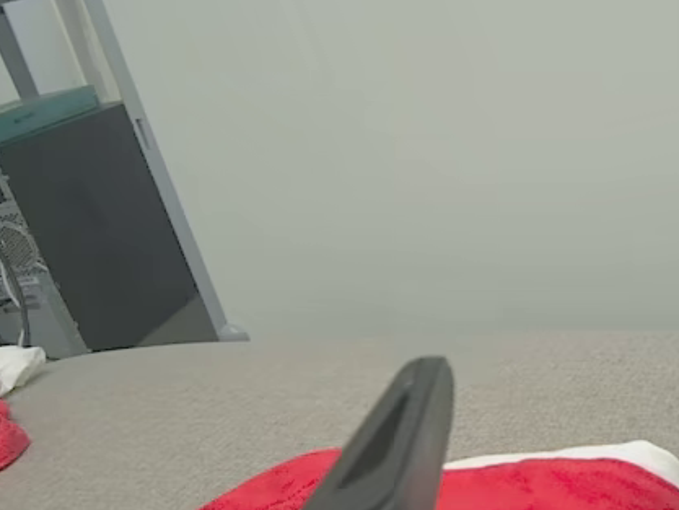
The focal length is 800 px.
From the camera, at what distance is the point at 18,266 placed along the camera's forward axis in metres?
1.669

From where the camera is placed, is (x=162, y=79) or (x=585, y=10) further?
(x=162, y=79)

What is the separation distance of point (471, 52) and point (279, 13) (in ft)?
0.654

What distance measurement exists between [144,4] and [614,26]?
490mm

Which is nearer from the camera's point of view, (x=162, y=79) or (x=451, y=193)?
(x=451, y=193)

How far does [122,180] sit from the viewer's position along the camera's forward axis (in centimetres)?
187.0

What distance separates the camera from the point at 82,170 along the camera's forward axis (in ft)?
5.813

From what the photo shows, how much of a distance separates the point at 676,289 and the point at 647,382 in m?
0.357

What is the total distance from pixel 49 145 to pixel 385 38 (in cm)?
106.7

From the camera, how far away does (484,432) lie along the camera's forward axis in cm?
39.0

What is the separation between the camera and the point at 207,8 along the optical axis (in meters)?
0.883

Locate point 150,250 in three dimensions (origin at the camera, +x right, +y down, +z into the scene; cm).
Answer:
(-37.7, -0.6, 191.8)

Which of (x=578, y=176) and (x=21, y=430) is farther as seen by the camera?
(x=578, y=176)

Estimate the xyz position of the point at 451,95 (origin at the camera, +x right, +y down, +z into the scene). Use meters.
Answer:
(0.103, -0.150, 0.769)

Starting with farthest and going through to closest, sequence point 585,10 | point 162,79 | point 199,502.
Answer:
point 162,79, point 585,10, point 199,502

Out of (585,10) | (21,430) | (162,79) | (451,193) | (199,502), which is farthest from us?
(162,79)

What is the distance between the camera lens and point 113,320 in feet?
5.876

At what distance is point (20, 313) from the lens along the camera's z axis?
1.694 meters

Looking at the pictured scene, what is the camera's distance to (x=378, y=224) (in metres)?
0.873

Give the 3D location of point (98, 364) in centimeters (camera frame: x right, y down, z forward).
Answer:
(-17.5, 8.5, 69.8)

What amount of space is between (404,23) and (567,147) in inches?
7.32

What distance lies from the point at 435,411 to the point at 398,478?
0.015 meters

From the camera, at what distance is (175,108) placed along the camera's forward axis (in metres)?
0.958
